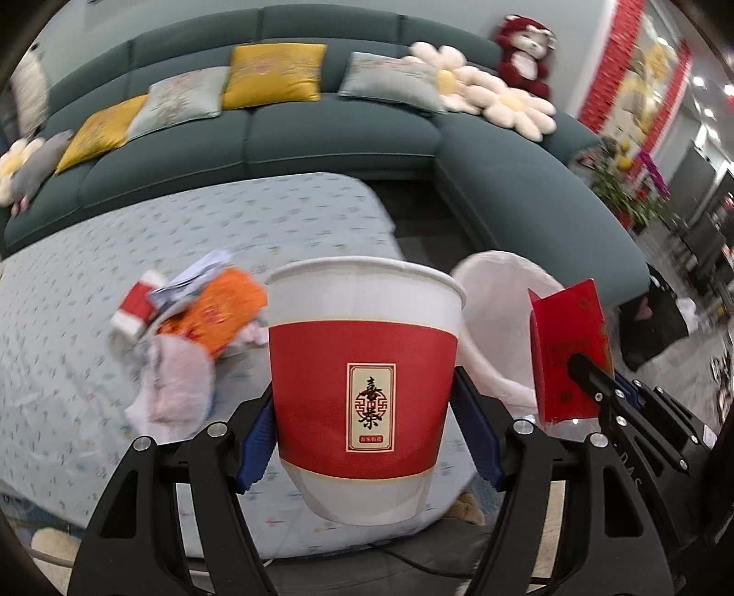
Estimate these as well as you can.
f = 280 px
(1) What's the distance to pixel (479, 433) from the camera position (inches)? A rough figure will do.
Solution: 3 inches
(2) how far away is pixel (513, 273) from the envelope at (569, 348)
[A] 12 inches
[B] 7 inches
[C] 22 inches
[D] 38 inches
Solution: A
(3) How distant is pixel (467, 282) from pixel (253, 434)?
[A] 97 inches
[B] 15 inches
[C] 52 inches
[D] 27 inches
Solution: B
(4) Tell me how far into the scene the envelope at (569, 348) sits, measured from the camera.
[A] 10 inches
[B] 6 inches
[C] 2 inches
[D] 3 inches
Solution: B
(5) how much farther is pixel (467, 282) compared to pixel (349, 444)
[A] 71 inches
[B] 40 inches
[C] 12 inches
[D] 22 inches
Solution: C
